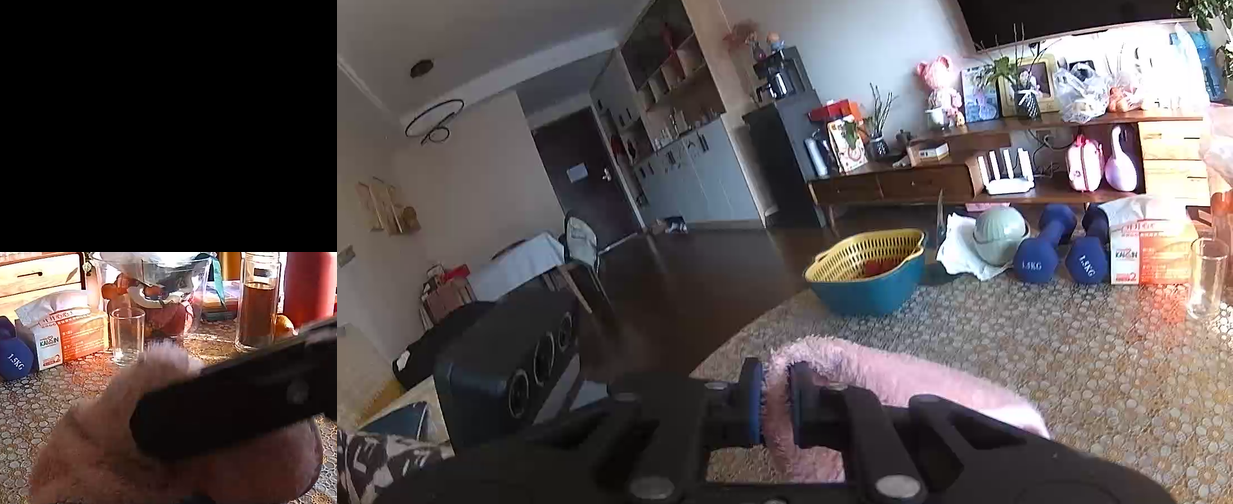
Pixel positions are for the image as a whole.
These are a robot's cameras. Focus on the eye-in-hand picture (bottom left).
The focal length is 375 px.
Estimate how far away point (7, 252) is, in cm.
156.7
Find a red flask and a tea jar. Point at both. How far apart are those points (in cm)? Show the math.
Red flask: pixel (309, 263), depth: about 58.3 cm
Tea jar: pixel (260, 299), depth: about 54.2 cm
Offset across the image: about 13.2 cm
Depth offset = 58.3 - 54.2 = 4.1 cm
Total distance = sqrt(offset across the image^2 + depth offset^2) = sqrt(13.2^2 + 4.1^2) = 13.8 cm
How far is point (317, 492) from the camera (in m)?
0.33
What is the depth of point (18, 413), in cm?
44.5
